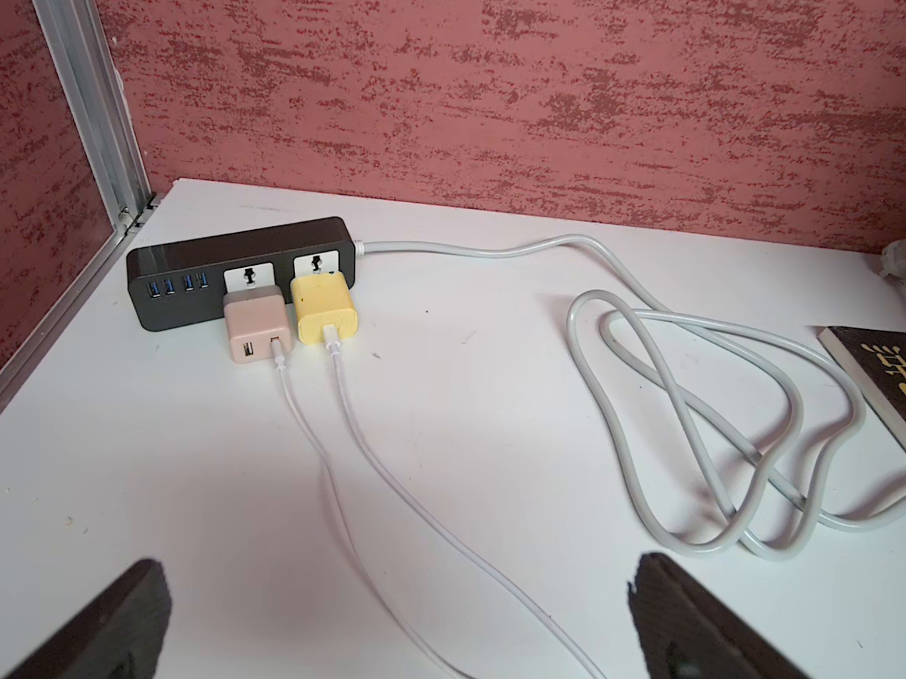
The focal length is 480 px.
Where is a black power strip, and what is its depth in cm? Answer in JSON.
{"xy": [184, 275], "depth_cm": 32.6}
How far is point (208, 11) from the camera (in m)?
0.398
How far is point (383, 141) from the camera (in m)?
0.457
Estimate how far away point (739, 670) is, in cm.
6.7
